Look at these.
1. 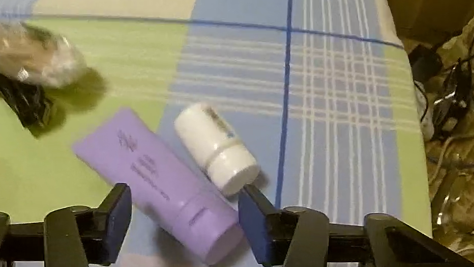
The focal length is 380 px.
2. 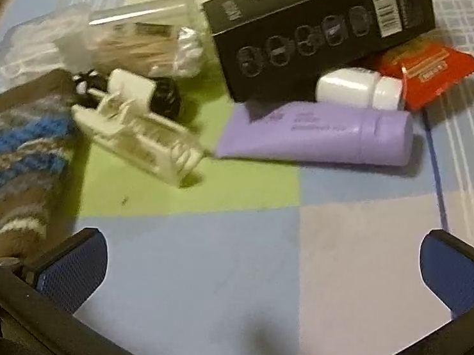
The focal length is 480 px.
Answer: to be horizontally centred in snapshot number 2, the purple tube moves left.
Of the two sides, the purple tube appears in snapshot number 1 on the left.
